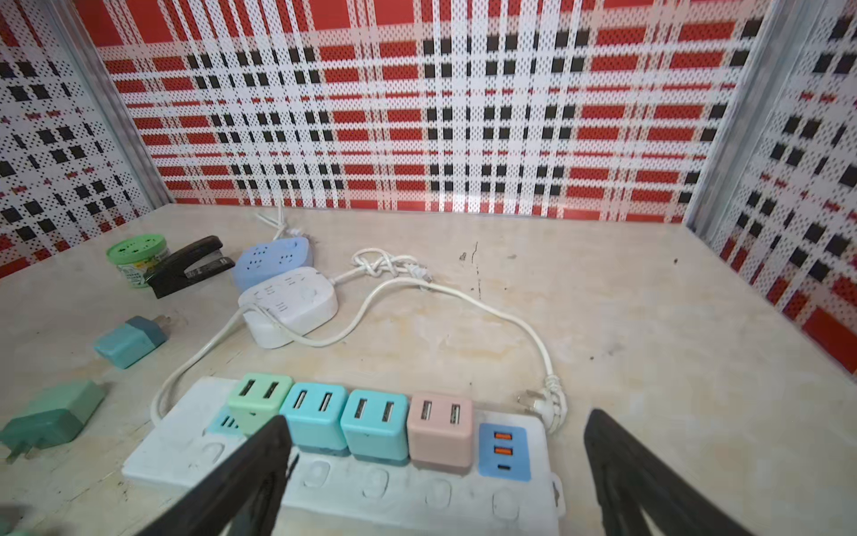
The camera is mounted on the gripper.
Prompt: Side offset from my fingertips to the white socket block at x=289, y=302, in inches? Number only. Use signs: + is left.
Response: +6.6

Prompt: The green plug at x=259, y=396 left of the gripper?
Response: yes

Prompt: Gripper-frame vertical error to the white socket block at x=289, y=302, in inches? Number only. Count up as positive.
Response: -4.5

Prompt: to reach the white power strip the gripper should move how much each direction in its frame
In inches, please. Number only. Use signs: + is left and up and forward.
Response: (+0.3, -4.9, +1.7)

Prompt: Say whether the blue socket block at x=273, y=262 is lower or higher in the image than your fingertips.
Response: higher

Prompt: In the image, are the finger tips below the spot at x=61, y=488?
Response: no

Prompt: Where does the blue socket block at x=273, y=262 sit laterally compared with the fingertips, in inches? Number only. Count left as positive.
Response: +8.8

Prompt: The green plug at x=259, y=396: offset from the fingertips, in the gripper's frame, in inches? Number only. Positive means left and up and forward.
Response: (+4.6, -3.1, +3.2)

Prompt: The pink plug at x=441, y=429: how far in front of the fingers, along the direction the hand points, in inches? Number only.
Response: 2.2

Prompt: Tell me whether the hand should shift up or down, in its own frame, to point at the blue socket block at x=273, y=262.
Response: down

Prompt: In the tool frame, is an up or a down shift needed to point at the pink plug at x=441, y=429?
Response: down

